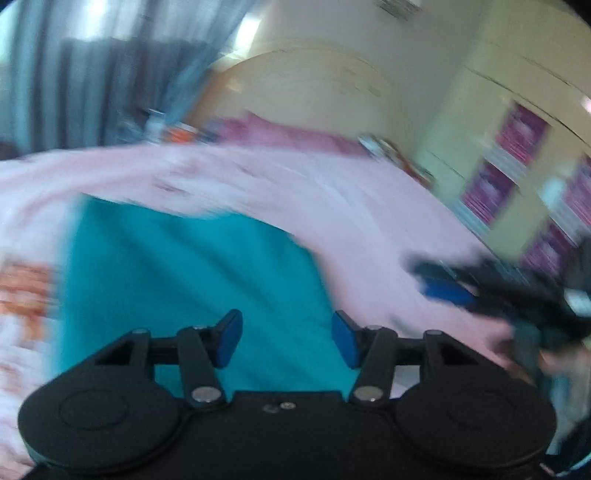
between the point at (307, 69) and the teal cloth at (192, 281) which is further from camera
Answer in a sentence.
Seen from the camera, of the point at (307, 69) and the teal cloth at (192, 281) the further one is the point at (307, 69).
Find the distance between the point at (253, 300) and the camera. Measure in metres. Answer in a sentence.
In camera coordinates, the point at (253, 300) has a depth of 0.267m.
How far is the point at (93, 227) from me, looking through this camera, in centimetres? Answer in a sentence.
Looking through the camera, the point at (93, 227) is about 25.8cm away.
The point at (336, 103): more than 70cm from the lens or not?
yes
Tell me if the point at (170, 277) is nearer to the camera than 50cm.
yes
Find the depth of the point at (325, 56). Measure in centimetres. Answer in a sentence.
Seen from the camera, the point at (325, 56) lies at a depth of 131.8cm.
